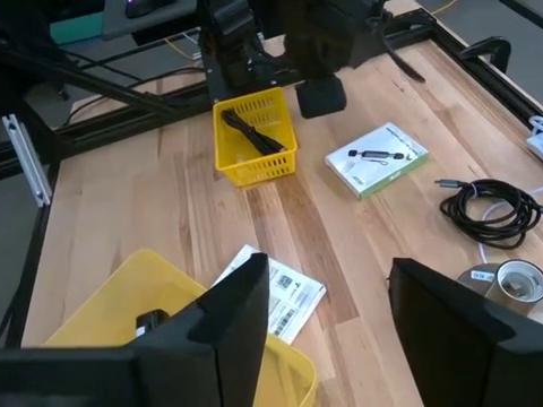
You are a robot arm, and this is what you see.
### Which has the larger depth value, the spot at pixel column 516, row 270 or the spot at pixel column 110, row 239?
The spot at pixel column 110, row 239

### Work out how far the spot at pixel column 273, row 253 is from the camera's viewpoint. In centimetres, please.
47.0 centimeters

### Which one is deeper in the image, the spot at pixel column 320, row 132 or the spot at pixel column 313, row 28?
The spot at pixel column 320, row 132

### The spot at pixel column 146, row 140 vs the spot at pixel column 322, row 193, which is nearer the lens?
The spot at pixel column 322, row 193

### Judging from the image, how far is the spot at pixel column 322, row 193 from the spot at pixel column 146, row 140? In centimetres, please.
35.8 centimeters

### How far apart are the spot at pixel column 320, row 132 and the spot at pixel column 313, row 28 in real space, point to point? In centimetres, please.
19.5 centimeters

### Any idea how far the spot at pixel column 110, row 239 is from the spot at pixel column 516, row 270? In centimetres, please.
51.5 centimeters

